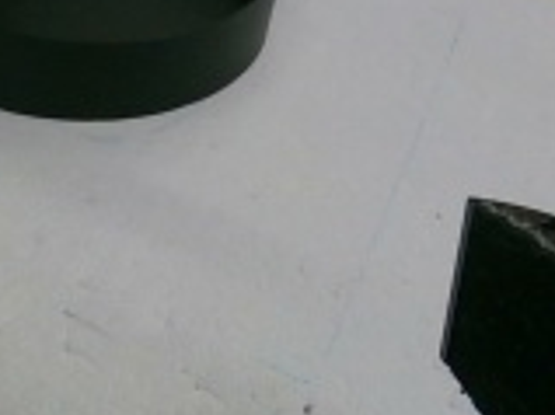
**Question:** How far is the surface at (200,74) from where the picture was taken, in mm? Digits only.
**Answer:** 258

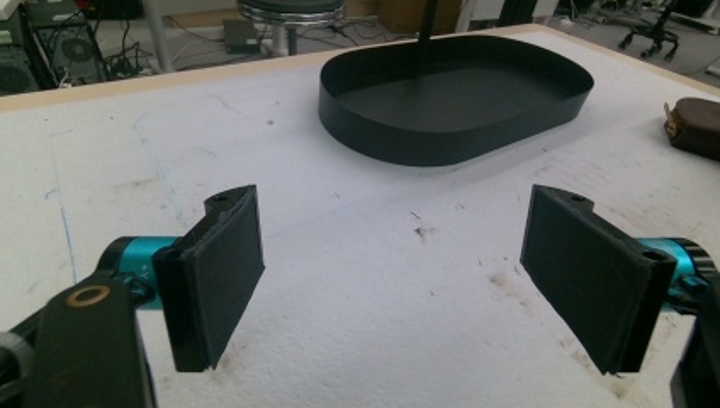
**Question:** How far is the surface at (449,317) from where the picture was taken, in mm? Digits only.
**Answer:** 181

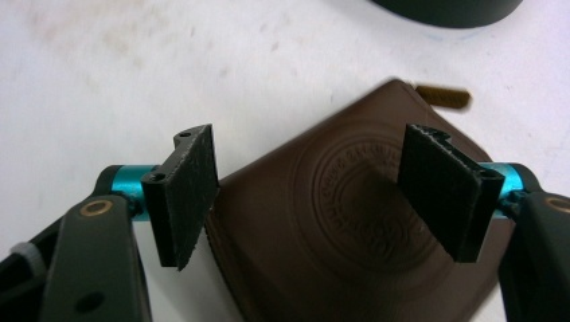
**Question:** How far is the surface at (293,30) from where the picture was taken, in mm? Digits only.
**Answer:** 165

